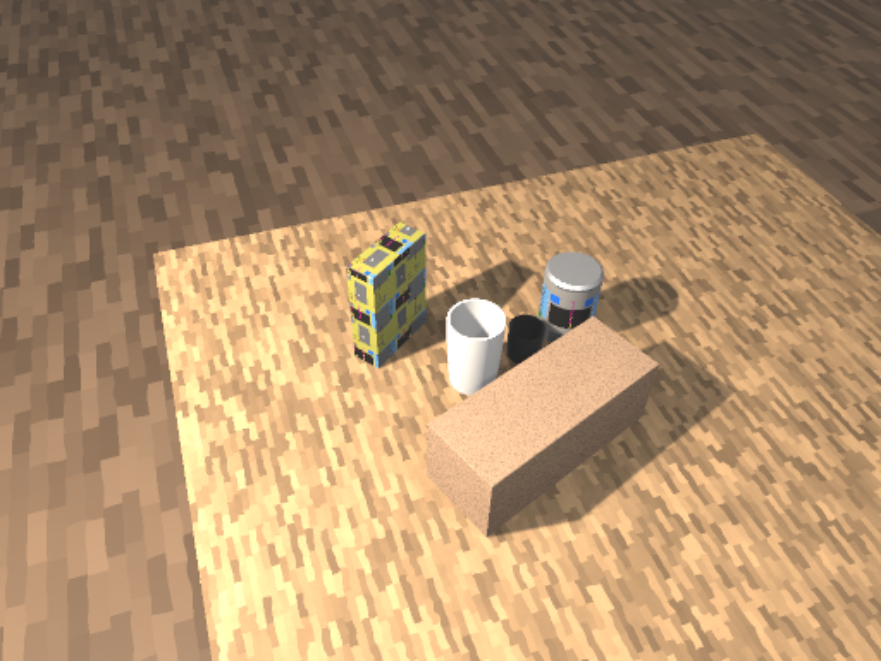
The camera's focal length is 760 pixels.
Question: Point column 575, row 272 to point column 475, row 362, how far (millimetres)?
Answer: 176

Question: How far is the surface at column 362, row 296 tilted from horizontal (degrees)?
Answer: 90

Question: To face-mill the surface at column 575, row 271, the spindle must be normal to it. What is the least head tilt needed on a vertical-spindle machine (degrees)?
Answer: 0

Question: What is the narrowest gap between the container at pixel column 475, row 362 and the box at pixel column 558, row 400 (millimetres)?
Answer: 44

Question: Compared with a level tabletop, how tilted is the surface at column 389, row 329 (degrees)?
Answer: 90

